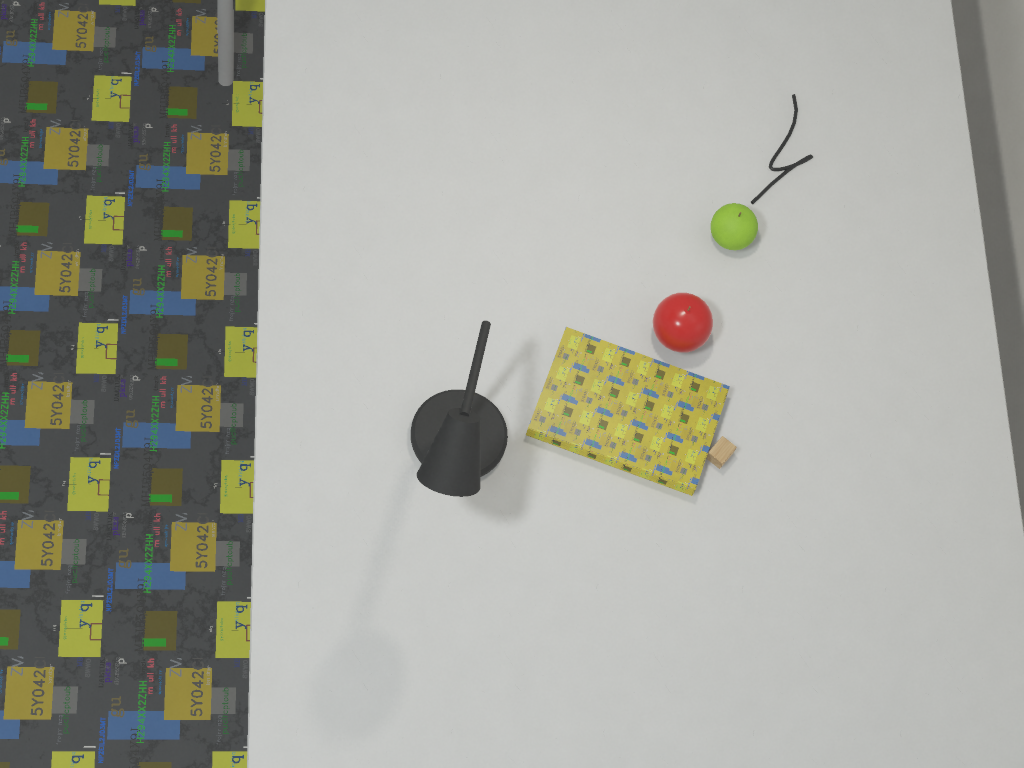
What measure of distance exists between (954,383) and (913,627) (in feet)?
1.23

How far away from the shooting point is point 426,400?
9.356 feet

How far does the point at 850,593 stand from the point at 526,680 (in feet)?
1.50

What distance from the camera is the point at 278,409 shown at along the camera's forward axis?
2.83 meters

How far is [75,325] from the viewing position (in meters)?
3.73

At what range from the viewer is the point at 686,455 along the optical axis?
2852 millimetres

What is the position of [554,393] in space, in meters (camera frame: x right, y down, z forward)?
(0.058, 0.013, 2.867)

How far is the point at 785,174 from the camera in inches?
121.26

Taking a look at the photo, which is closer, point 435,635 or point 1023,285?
point 435,635

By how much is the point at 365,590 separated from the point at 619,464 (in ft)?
1.26

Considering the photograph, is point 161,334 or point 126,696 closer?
point 126,696

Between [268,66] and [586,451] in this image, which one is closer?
[586,451]

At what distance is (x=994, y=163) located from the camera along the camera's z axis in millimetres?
3338

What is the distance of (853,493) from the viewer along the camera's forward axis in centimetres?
288.6

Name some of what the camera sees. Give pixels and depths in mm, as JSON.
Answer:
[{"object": "book", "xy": [628, 411], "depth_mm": 2869}]

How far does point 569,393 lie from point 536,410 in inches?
2.10

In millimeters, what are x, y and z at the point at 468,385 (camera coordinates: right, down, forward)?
(-53, 2, 2577)

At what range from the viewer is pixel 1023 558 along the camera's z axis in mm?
2876
